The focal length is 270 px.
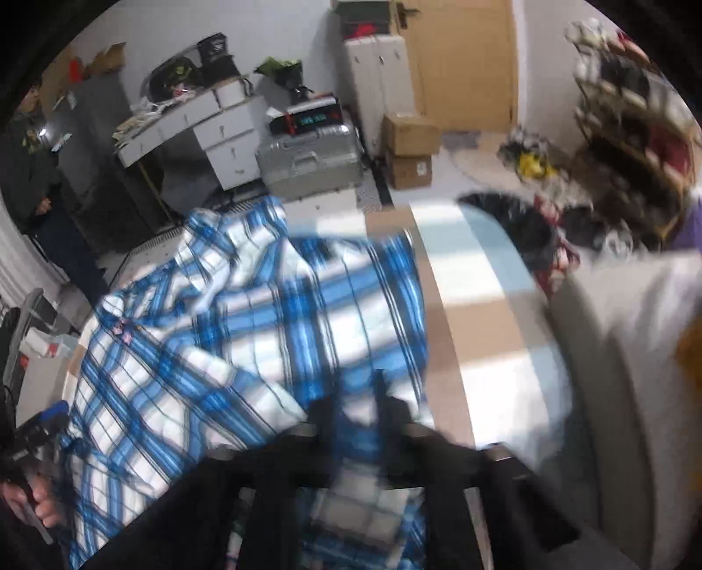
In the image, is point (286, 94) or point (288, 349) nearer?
point (288, 349)

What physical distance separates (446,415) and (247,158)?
1451mm

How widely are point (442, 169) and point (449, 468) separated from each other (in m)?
1.352

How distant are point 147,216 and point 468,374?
1.988m

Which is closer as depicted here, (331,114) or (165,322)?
(165,322)

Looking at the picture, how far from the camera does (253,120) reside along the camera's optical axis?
103.8cm

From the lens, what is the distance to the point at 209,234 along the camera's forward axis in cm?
31.9

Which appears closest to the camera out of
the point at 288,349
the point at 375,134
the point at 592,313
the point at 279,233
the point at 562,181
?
the point at 592,313

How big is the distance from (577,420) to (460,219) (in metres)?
0.242

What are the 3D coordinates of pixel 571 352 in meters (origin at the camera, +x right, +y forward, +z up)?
(0.173, 0.168, -0.041)

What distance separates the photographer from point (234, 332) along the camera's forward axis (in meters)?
0.233

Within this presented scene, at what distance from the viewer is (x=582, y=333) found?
0.506ft

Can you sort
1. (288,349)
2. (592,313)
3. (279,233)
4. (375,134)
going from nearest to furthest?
(592,313)
(288,349)
(279,233)
(375,134)

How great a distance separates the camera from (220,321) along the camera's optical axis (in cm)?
24.2

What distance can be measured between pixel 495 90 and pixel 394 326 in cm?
190.3

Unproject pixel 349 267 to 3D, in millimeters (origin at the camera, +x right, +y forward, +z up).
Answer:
(-10, 241, 31)

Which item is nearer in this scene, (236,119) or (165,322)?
(165,322)

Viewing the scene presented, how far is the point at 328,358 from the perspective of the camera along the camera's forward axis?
0.672ft

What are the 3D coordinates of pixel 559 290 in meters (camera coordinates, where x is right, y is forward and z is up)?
(0.171, 0.186, 0.010)

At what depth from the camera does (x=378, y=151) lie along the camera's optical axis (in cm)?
116.5

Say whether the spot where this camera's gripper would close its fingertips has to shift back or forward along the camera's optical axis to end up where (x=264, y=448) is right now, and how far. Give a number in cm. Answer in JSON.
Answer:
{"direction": "back", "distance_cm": 5.3}

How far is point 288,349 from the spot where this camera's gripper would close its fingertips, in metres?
0.104

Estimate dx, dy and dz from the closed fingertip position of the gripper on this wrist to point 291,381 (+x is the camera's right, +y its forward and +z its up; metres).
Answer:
(-0.054, 0.070, -0.025)

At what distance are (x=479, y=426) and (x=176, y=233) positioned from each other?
1.794 m

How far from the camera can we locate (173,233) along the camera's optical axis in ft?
4.535

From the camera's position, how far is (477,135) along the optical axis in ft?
4.656

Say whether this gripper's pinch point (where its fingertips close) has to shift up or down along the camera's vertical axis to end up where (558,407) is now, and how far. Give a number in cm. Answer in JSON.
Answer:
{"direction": "down", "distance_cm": 4.2}
